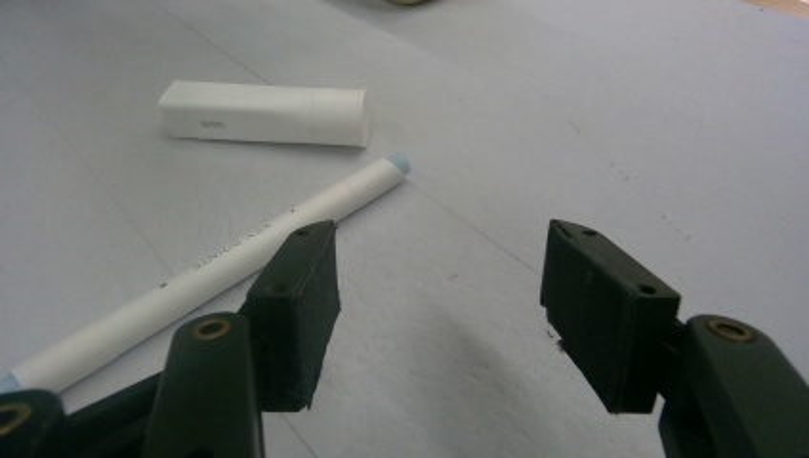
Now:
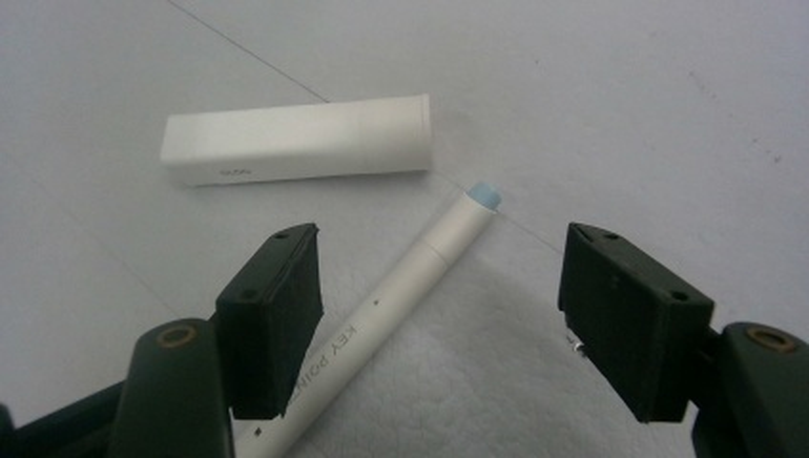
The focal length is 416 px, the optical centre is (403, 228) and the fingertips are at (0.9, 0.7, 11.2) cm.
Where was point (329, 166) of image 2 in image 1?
[284, 129]
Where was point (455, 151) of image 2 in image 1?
[384, 143]
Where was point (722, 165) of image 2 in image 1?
[586, 176]
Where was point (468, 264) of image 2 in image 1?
[376, 210]
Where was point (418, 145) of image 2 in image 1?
[351, 118]
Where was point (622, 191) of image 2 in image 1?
[510, 182]
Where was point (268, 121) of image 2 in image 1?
[246, 90]
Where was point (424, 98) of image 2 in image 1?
[361, 91]
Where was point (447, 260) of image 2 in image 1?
[360, 200]
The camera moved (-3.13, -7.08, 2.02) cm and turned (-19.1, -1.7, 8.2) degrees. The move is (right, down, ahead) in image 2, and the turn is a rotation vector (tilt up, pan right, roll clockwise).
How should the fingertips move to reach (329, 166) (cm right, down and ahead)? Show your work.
Match in image 1: (284, 129)
Lens distortion: small
With the camera's turn undone = (284, 129) rotated by (19.1, 1.7, -8.2) degrees = (256, -13)
Parallax in y = -13 − 166 = -179 px
Pixels from centre = -13 − 228 = -241 px
Depth = (focal length × move down − pixels from centre × move ahead) ÷ parallax = (416 × (-7.08) − (-241) × 2.02) ÷ (-179) = (-2945.28 − (-486.82)) ÷ (-179) = -2458.46 ÷ (-179) = 13.7 cm
Right of the camera = (x − centre x) × depth ÷ focal length = (329 − 403) × 13.7 ÷ 416 = -2.4 cm
Down from the camera = (y − centre y) × depth ÷ focal length = (166 − 228) × 13.7 ÷ 416 = -2.0 cm
From the fingertips = (right, down, depth) − fingertips = (-2.4, -2.0, 13.7) − (0.9, 0.7, 11.2) = (-3.3, -2.7, 2.5) cm
Between the fingers? no
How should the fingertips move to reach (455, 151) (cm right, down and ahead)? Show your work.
Match in image 1: (384, 143)
Lens distortion: small
With the camera's turn undone = (384, 143) rotated by (19.1, 1.7, -8.2) degrees = (370, -14)
Parallax in y = -14 − 151 = -165 px
Pixels from centre = -14 − 228 = -242 px
Depth = (focal length × move down − pixels from centre × move ahead) ÷ parallax = (416 × (-7.08) − (-242) × 2.02) ÷ (-165) = (-2945.28 − (-488.84)) ÷ (-165) = -2456.44 ÷ (-165) = 14.9 cm
Right of the camera = (x − centre x) × depth ÷ focal length = (455 − 403) × 14.9 ÷ 416 = 1.9 cm
Down from the camera = (y − centre y) × depth ÷ focal length = (151 − 228) × 14.9 ÷ 416 = -2.8 cm
From the fingertips = (right, down, depth) − fingertips = (1.9, -2.8, 14.9) − (0.9, 0.7, 11.2) = (1.0, -3.5, 3.7) cm
Between the fingers? no
